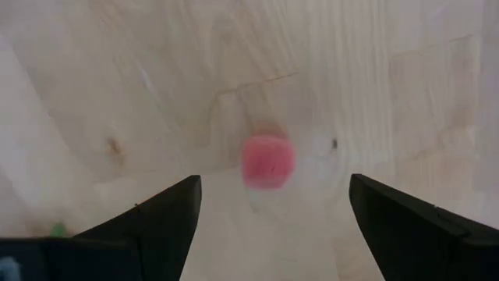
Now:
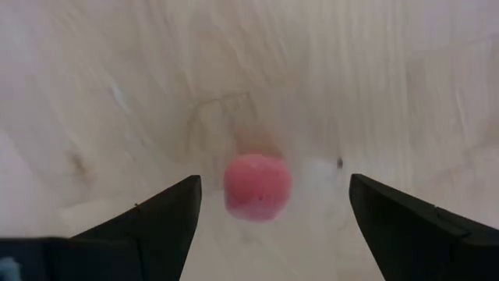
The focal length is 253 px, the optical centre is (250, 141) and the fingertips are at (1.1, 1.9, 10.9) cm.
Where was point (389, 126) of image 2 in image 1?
[375, 112]
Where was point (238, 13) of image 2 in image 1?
[253, 18]
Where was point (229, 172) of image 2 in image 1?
[244, 150]
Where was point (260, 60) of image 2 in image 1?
[270, 56]
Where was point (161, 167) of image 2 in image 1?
[186, 147]
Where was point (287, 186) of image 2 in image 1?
[291, 161]
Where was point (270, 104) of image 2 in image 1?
[278, 93]
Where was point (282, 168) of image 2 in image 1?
[287, 147]
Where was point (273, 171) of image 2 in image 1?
[279, 149]
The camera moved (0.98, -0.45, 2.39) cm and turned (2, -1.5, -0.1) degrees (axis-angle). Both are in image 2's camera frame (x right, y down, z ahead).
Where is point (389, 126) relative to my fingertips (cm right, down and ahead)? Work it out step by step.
In image 1: (375, 112)
Lens distortion: small
With the camera's turn undone = (375, 112) rotated by (-2, 1.5, 0.1) degrees = (383, 121)
Disparity in x = 383 - 389 = -6 px, too small to triangulate
Depth by eye: about 11.7 cm
Right of the camera = (x - centre x) * depth / focal length = (389 - 250) * 11.7 / 253 = 6.4 cm
Down from the camera = (y - centre y) * depth / focal length = (126 - 141) * 11.7 / 253 = -0.7 cm
Offset = (right, down, depth) - fingertips = (6.4, -0.7, 11.7) - (1.1, 1.9, 10.9) = (5.3, -2.6, 0.8) cm
Between the fingers? no
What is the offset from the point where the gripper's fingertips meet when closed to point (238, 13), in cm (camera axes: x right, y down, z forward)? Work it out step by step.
In image 1: (253, 18)
Lens distortion: small
With the camera's turn undone = (253, 18) rotated by (-2, 1.5, 0.1) degrees = (260, 29)
Disparity in x = 260 - 238 = 22 px
Pixels from centre = 260 - 250 = 10 px
Depth = (focal length * move right - pixels from centre * move ahead) / disparity = (253 * 0.98 - 10 * 2.39) / 22 = (247.94 - 23.9) / 22 = 224.04 / 22 = 10.2 cm
Right of the camera = (x - centre x) * depth / focal length = (238 - 250) * 10.2 / 253 = -0.5 cm
Down from the camera = (y - centre y) * depth / focal length = (13 - 141) * 10.2 / 253 = -5.2 cm
Offset = (right, down, depth) - fingertips = (-0.5, -5.2, 10.2) - (1.1, 1.9, 10.9) = (-1.6, -7.1, -0.7) cm
Between the fingers? no
